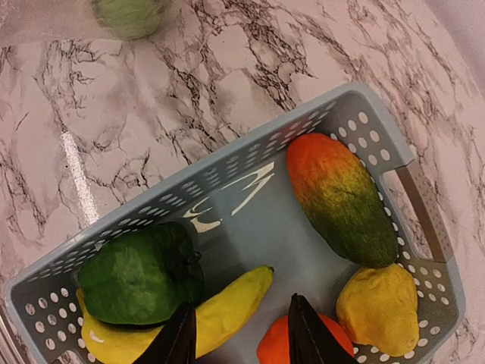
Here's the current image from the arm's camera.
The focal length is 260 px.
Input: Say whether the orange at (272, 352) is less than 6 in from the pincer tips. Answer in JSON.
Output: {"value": true}
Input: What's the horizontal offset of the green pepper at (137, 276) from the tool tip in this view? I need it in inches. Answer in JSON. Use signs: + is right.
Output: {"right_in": -2.4}
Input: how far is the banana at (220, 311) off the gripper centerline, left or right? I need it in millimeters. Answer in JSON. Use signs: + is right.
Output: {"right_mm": -11}
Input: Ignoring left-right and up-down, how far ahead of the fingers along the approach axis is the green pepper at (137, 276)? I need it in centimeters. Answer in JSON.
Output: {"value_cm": 4.3}
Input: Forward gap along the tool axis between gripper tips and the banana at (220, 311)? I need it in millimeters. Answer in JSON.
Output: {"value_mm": 39}
